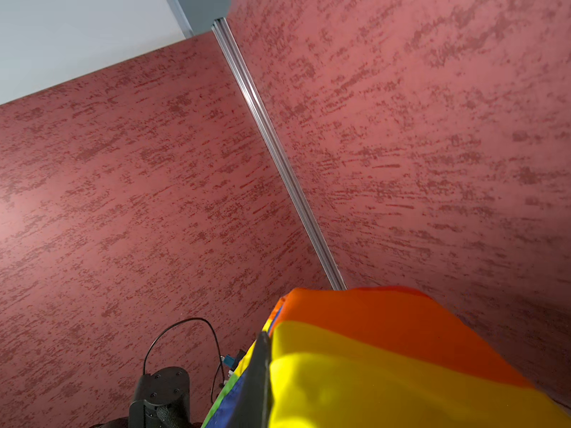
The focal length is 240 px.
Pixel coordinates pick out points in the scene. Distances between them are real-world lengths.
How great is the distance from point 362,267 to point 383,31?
0.590m

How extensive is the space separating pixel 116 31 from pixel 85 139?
273 millimetres

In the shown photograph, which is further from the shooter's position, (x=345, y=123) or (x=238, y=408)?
(x=345, y=123)

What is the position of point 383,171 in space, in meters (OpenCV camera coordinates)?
(0.197, -0.083, 0.509)

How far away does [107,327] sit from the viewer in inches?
22.91

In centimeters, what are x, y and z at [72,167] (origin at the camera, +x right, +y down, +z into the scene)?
(-50.7, -10.4, 52.8)

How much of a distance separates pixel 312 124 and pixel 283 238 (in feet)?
1.223

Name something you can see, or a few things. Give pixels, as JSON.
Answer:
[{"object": "cloth", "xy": [391, 370]}]

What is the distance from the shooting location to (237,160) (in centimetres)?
72.9

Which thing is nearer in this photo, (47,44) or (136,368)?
(47,44)

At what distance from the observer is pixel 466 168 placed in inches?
15.10

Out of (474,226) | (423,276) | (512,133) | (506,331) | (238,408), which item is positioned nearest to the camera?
(238,408)

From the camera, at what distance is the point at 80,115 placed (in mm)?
529

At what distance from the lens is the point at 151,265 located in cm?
62.5

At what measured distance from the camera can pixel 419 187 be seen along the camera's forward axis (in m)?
0.463

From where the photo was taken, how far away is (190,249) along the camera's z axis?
0.672 metres

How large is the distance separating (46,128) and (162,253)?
0.374 meters

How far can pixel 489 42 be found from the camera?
291 mm
